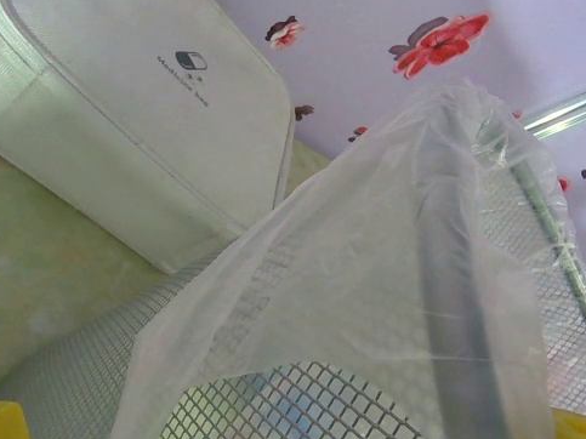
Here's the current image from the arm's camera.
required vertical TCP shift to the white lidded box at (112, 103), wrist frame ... up by 0.6 cm
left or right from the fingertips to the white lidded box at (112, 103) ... left
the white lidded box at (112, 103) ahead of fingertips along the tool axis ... 23.7 cm
